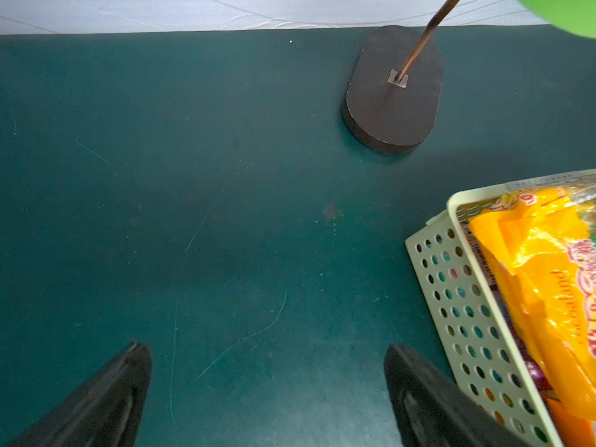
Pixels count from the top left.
From the wrist camera, does the orange-yellow candy bag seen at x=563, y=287 show up left or right of the gripper?

Confirmed: right.

How far is the orange-yellow candy bag beyond where the jaws currently end, along the gripper axis? Measure in cm.

6.3 cm ahead.

